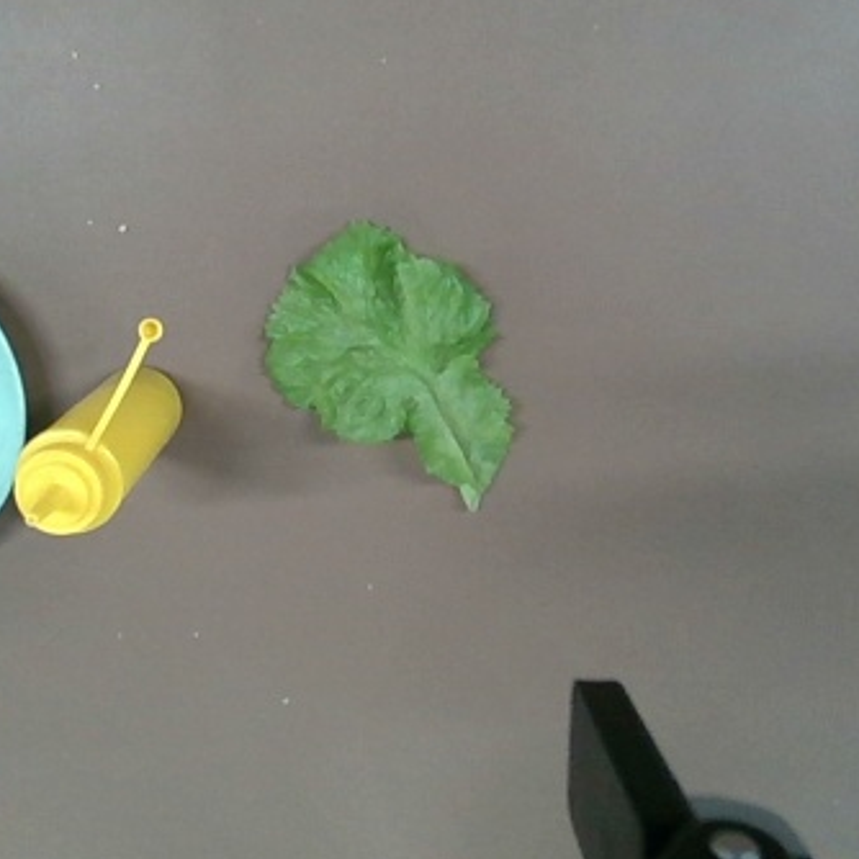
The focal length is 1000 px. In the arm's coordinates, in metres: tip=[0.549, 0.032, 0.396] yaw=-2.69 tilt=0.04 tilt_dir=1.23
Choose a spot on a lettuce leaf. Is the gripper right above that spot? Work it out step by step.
Lettuce leaf: pixel (379, 330)
Where the gripper would land: (346, 349)
Gap right in the picture ≈ 0.018 m
Gap up in the picture ≈ 0.010 m
Picture right, in the arm's axes = (cos(yaw), sin(yaw)) = (cos(-2.69), sin(-2.69)) = (-0.900, -0.436)
Picture up, in the arm's axes = (-sin(yaw), cos(yaw)) = (0.436, -0.900)
Move = gap right × picture right + gap up × picture up = 0.018 × (-0.900, -0.436) + 0.010 × (0.436, -0.900) = (-0.012, -0.017) m
Goal = tip + move = (0.549, 0.032) + (-0.012, -0.017) = (0.537, 0.015) m
Distance to move = √((-0.012)² + (-0.017)²) = 0.021 m
Lined up (within 0.02 m)? 0.021 ≥ 0.02, so no
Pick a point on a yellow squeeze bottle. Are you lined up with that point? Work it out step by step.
Yellow squeeze bottle: pixel (93, 453)
Where the gripper would land: (346, 349)
Gap right in the picture ≈ -0.103 m
Gap up in the picture ≈ -0.022 m
Picture right, in the arm's axes = (cos(yaw), sin(yaw)) = (cos(-2.69), sin(-2.69)) = (-0.900, -0.436)
Picture up, in the arm's axes = (-sin(yaw), cos(yaw)) = (0.436, -0.900)
Move = gap right × picture right + gap up × picture up = -0.103 × (-0.900, -0.436) + (-0.022) × (0.436, -0.900) = (0.083, 0.065) m
Goal = tip + move = (0.549, 0.032) + (0.083, 0.065) = (0.632, 0.097) m
Distance to move = √(0.083² + 0.065²) = 0.105 m
Lined up (within 0.02 m)? 0.105 ≥ 0.02, so no
